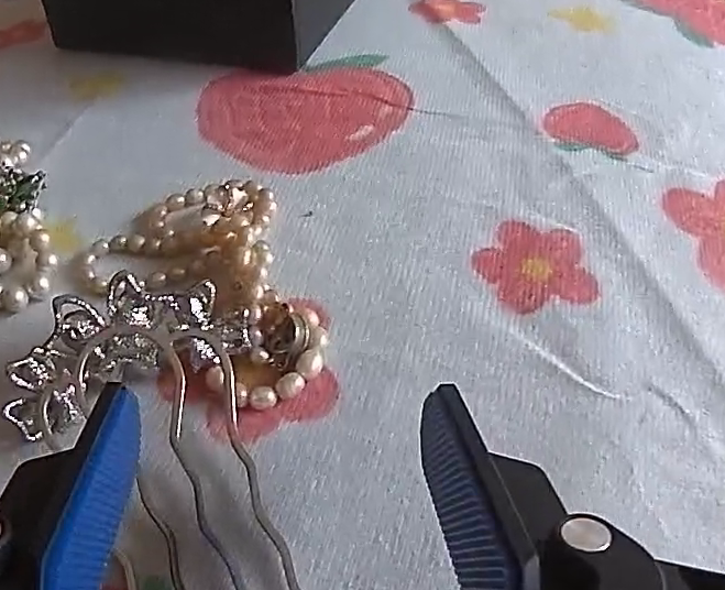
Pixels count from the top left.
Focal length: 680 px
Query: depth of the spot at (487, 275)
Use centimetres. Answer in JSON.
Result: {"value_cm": 18.4}
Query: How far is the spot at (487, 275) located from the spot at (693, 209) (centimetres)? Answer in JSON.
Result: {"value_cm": 7.9}
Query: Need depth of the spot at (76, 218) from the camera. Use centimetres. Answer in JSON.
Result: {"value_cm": 20.2}
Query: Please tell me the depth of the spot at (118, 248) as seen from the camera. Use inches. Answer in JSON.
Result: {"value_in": 7.5}
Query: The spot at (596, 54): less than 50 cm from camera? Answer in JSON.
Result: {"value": true}
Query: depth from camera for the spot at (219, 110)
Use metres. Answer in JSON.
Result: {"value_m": 0.242}
